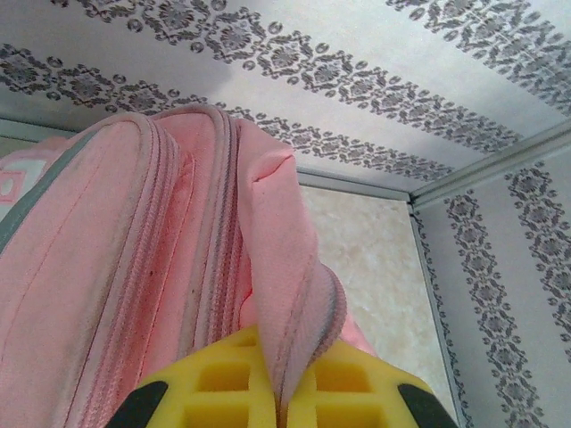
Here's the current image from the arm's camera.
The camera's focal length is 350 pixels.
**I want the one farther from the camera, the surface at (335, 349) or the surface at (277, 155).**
the surface at (277, 155)

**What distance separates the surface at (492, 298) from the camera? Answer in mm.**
about 683 mm

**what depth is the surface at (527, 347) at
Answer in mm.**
about 627 mm

